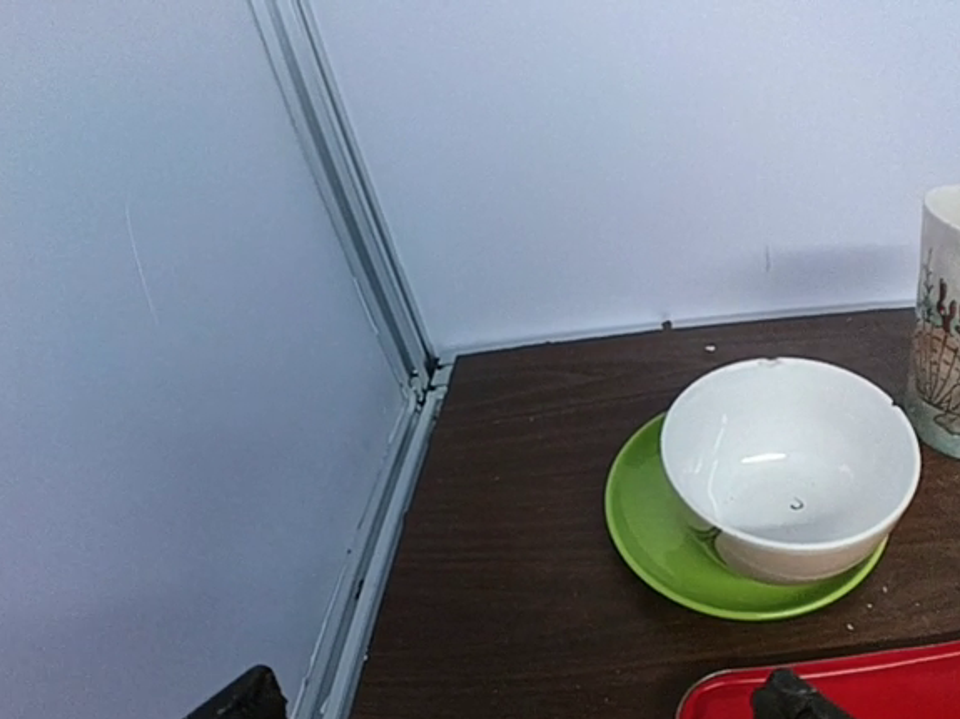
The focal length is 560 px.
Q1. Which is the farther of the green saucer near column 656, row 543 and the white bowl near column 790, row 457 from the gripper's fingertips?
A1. white bowl

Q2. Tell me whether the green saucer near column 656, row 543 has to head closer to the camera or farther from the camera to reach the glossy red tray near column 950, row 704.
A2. closer

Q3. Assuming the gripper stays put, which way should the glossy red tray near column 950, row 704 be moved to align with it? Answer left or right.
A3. left

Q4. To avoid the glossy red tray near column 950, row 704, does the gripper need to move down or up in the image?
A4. up

